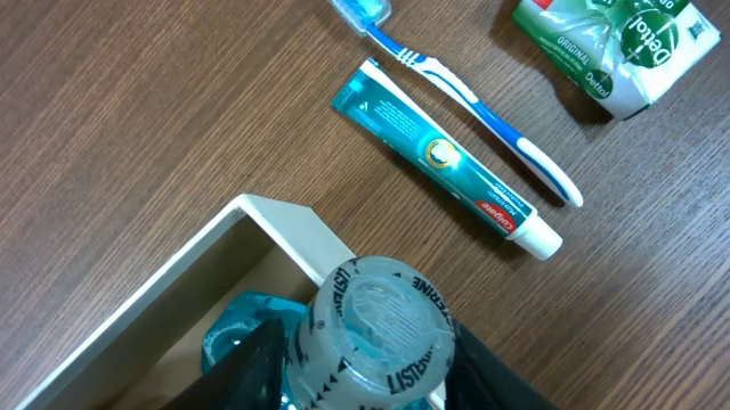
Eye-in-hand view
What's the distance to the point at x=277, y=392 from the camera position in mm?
88
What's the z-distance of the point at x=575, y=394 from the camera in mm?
201
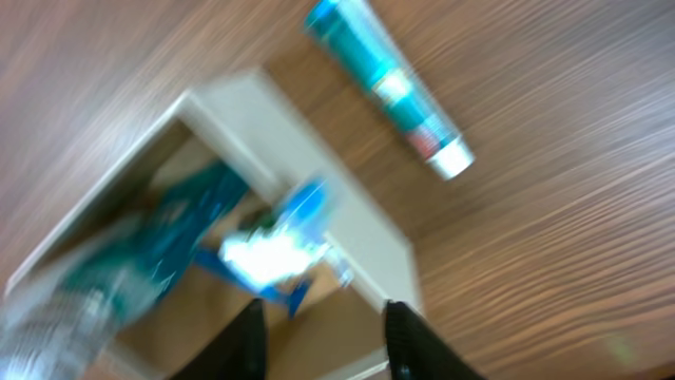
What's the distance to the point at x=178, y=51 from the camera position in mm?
239
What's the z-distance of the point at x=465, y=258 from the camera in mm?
288
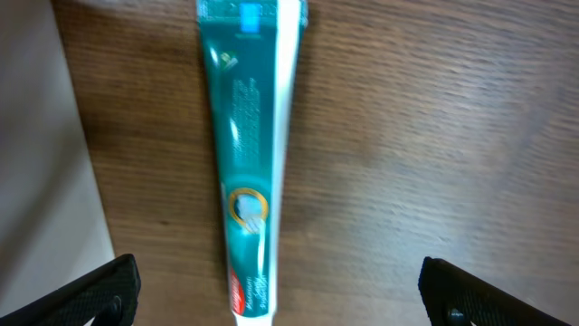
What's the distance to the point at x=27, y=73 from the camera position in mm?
90
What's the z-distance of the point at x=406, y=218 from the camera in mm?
131
